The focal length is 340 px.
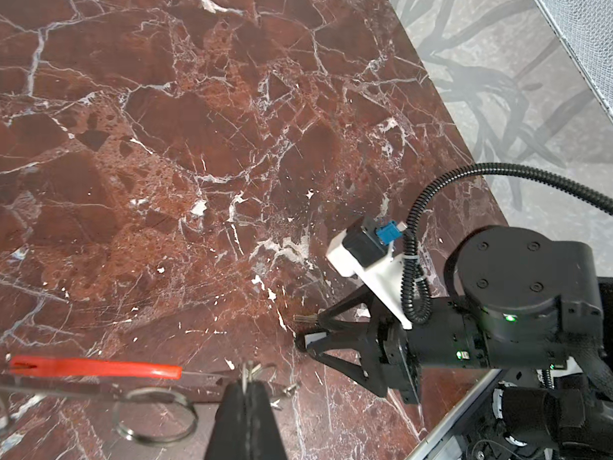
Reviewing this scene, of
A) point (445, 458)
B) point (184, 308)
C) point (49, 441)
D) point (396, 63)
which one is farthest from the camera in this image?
point (396, 63)

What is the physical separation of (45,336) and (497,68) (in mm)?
810

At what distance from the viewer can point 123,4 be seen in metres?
0.38

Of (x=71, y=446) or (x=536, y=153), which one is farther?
(x=536, y=153)

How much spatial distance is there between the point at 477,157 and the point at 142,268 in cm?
67.0

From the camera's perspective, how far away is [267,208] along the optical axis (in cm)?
41.4

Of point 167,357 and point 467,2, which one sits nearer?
point 167,357

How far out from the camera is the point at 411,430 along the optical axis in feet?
1.45

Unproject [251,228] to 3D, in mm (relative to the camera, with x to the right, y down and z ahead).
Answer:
(-68, -2, 394)

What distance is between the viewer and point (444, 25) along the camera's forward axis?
2.395 ft

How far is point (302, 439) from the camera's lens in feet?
1.19

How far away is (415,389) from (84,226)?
1.081 feet

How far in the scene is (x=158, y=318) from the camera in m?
0.31

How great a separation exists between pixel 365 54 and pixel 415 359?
0.50 meters

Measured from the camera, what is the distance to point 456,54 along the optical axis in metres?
0.73

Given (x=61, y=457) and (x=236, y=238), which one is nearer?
(x=61, y=457)

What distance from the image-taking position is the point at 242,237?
0.38 metres

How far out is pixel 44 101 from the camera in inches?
11.70

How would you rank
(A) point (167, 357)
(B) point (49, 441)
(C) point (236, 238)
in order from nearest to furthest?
1. (B) point (49, 441)
2. (A) point (167, 357)
3. (C) point (236, 238)

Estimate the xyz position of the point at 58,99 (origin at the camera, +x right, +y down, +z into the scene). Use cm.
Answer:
(-25.9, -12.7, 30.6)

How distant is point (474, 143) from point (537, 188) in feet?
0.43

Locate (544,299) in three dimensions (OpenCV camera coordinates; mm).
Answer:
(139, 38, 236)

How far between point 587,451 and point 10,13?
0.76 metres
